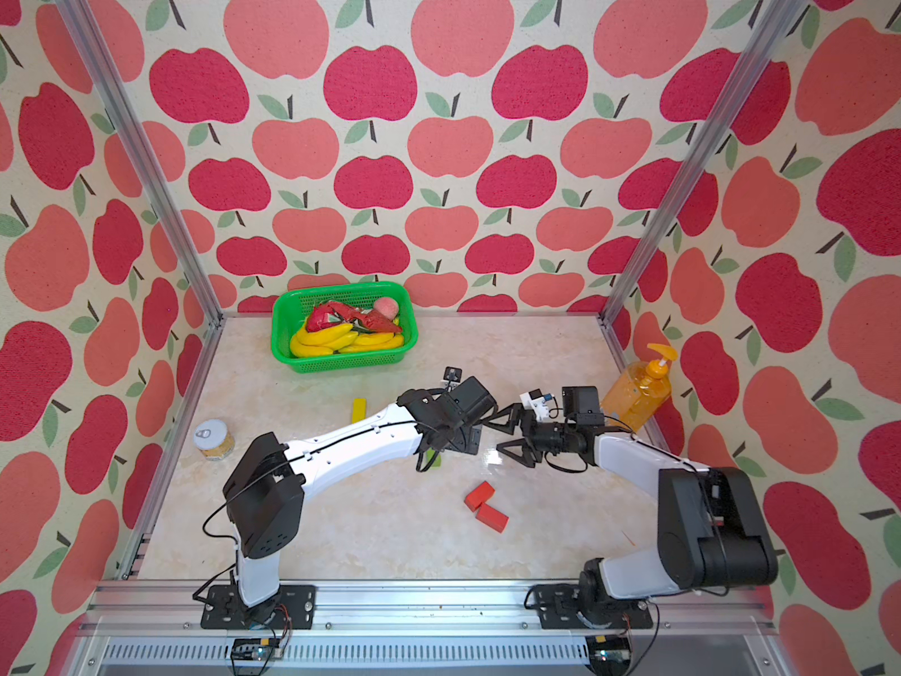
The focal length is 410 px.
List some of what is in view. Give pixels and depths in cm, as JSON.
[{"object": "aluminium front rail", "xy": [709, 636], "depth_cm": 78.1}, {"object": "yellow banana bunch", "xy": [331, 340], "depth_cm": 106.4}, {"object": "red snack bag", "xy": [334, 314], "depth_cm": 110.0}, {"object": "green plastic basket", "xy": [293, 305], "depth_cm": 115.3}, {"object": "small tin can", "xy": [212, 437], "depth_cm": 91.8}, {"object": "pink peach", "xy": [388, 306], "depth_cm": 115.6}]
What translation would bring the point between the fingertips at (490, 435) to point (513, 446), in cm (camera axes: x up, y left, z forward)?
-2.7, -5.4, 1.3
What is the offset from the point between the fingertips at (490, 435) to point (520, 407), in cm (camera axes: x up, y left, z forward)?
6.9, -4.3, -6.6
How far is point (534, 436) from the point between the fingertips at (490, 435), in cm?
10.5
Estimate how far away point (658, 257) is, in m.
1.049
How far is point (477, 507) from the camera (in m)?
0.860
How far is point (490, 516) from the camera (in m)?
0.846
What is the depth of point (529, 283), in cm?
119.2
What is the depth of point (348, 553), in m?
0.819
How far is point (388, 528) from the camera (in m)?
0.851
